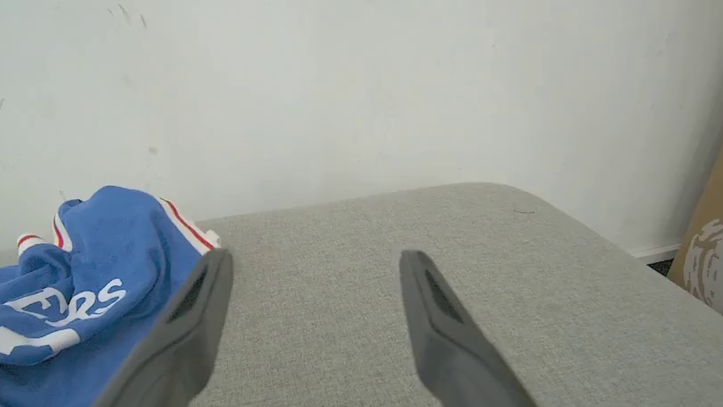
the surface at <335, 330> depth value:
11.7 inches
the surface at <29, 178> depth (from camera):
20.1 inches
camera proximity the surface at <397, 146> vs the surface at <628, 227>:
the surface at <397, 146>
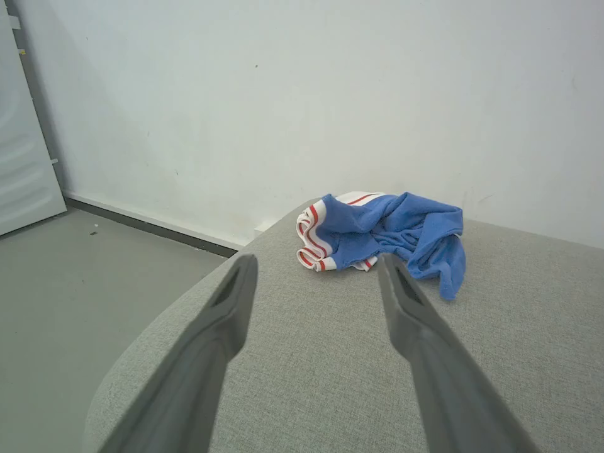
the surface at <103, 121> depth value:
42.4 inches
the surface at <37, 234> depth (from camera):
49.0 inches
camera proximity the surface at <432, 260> vs the surface at <2, 105>:
the surface at <432, 260>
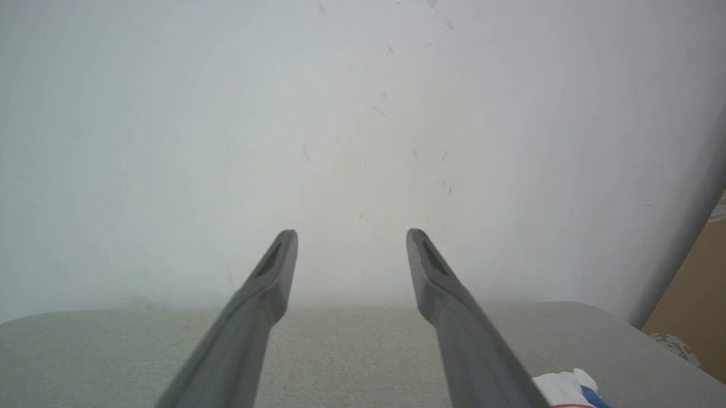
the surface at <546, 247> depth value:
26.8 inches
the surface at <535, 66> depth (from camera):
20.6 inches
camera proximity the surface at <196, 191> vs the surface at <559, 238>:
the surface at <196, 191>
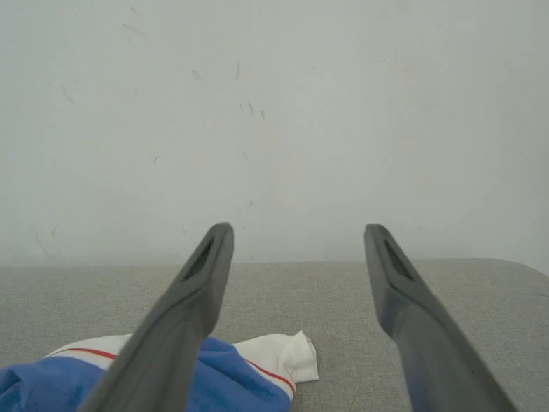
the surface at <339, 349> depth value:
13.0 inches
the surface at <454, 270> depth (from camera):
18.4 inches
camera proximity the surface at <255, 344> vs the surface at <155, 367>:
the surface at <155, 367>
